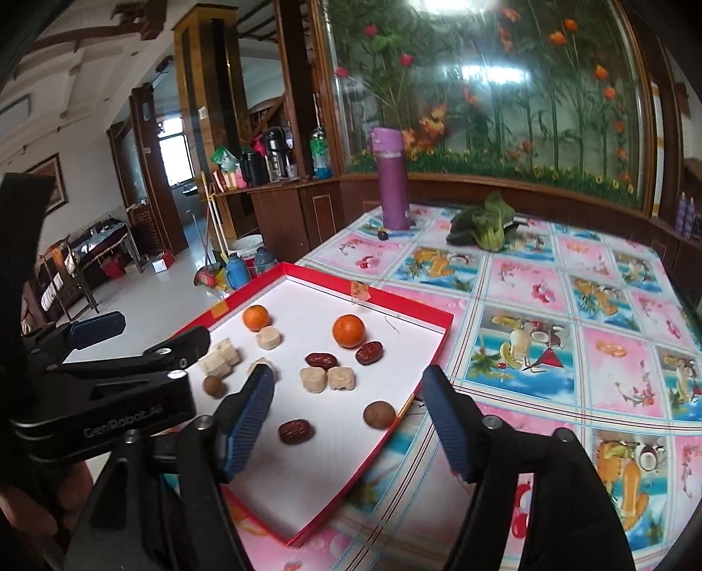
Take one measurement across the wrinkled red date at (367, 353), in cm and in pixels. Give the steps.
Physical size ~ 2.8 cm
Endpoints: (356, 359), (382, 346)
Size in pixels = sqrt((382 - 356)**2 + (359 - 346)**2) = 29 px
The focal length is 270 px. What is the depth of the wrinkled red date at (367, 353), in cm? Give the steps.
Depth = focal length * physical size / size in pixels = 270 * 2.8 / 29 = 26.1 cm
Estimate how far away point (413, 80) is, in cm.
100.1
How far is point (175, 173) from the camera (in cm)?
385.7
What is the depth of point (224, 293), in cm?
197.1
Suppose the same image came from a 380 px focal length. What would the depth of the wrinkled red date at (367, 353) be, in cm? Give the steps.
Depth = focal length * physical size / size in pixels = 380 * 2.8 / 29 = 36.7 cm
